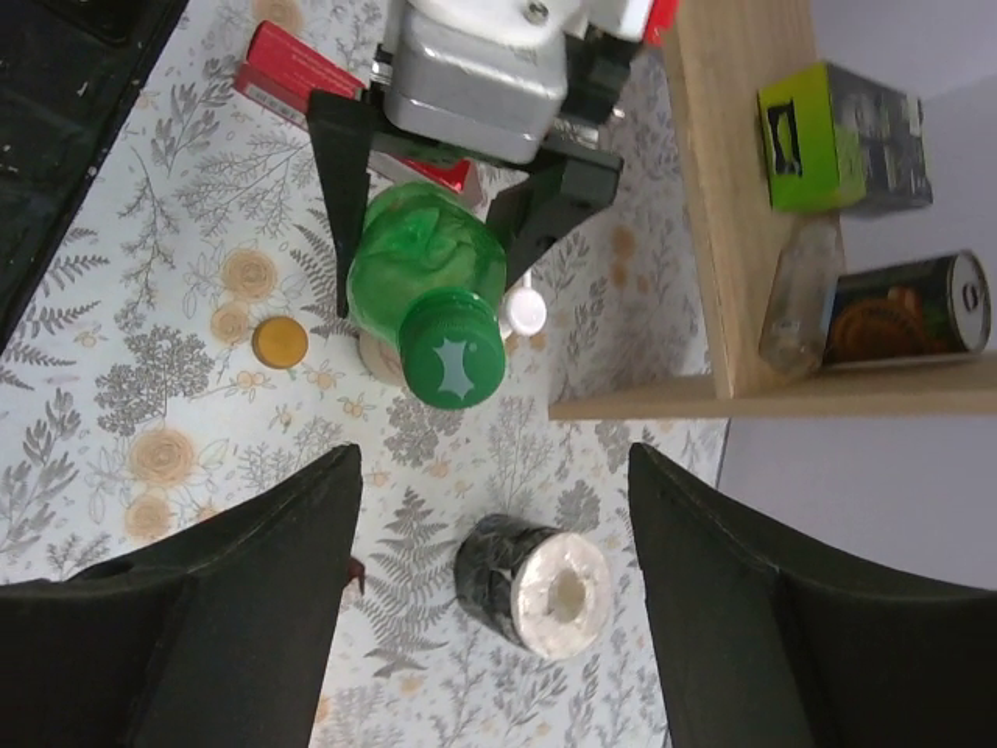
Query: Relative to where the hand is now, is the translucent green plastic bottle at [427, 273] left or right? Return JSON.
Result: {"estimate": "left"}
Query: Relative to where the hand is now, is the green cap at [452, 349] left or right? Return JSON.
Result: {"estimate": "left"}
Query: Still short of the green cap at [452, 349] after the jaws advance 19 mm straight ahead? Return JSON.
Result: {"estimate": true}
